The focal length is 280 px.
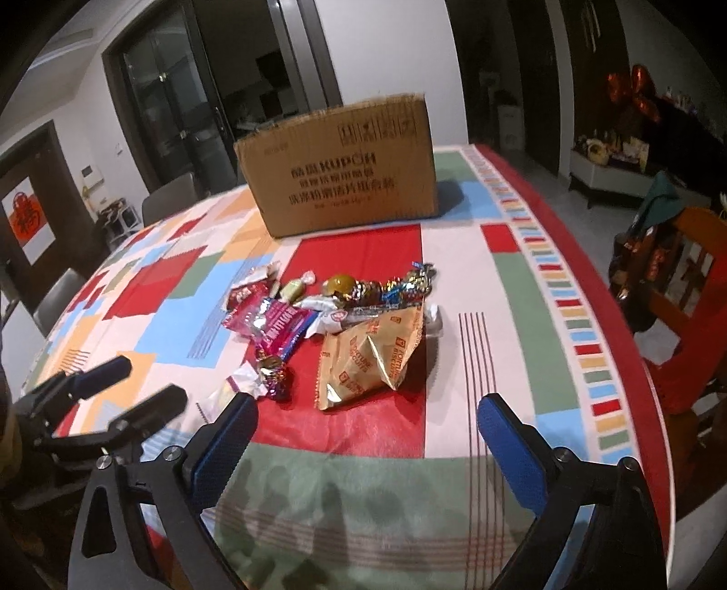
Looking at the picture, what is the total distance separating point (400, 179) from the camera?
29.4 centimetres

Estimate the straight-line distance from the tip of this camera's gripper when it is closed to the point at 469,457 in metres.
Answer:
0.078

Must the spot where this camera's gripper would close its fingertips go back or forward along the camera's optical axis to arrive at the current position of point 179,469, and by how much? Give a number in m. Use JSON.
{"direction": "back", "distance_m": 0.072}

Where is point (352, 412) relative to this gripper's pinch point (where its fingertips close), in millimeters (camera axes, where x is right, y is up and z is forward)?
(-12, -30, 51)

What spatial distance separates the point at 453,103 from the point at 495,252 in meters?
1.276

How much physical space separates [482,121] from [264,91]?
2911mm

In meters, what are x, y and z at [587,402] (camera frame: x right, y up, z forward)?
(0.148, -0.061, 0.139)

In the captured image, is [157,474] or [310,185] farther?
[310,185]

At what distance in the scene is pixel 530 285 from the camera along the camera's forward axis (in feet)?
0.729

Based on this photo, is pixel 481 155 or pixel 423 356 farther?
pixel 481 155

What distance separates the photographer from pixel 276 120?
9.396 feet

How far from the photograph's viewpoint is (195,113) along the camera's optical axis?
3.913ft

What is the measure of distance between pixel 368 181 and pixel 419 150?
0.070 metres

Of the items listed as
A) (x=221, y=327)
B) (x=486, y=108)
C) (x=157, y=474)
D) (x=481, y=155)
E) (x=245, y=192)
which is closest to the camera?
(x=157, y=474)

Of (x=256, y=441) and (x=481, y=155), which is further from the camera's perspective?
(x=481, y=155)

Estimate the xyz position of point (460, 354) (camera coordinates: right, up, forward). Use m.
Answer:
(0.066, -0.030, 0.194)

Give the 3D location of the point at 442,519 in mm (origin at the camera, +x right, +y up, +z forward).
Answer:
(41, -114, 119)

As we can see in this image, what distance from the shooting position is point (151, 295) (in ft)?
1.242

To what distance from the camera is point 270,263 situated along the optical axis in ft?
1.115

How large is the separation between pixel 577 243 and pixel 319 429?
0.315 m

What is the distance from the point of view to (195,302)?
321mm

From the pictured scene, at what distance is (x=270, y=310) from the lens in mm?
236

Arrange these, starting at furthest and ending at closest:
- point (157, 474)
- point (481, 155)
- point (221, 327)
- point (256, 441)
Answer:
point (481, 155), point (221, 327), point (256, 441), point (157, 474)

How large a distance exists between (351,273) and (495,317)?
0.149m

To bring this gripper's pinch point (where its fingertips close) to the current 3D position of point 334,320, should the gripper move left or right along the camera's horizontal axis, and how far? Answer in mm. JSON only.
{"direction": "left", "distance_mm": 28}

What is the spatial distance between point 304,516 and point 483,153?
0.682 meters

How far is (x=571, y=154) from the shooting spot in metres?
1.577
